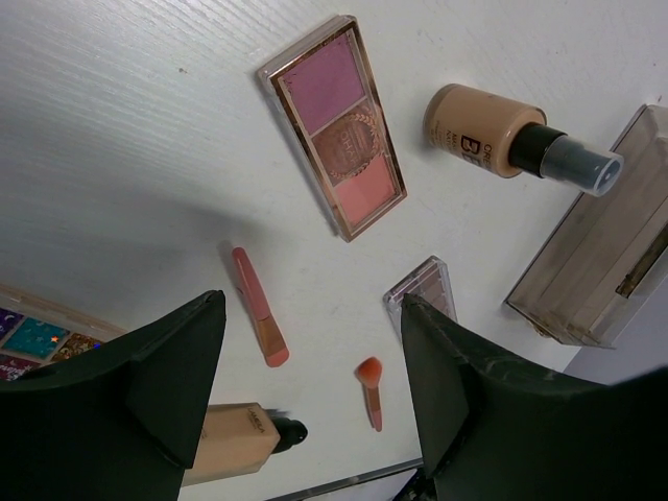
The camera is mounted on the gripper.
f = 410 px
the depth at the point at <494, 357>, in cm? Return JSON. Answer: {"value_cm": 9}
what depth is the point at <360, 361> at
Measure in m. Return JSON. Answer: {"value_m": 0.33}
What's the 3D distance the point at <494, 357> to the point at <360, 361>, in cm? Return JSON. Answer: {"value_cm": 25}
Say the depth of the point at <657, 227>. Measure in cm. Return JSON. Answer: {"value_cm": 36}
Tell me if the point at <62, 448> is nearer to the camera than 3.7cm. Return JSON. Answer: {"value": false}
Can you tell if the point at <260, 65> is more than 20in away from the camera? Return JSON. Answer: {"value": false}
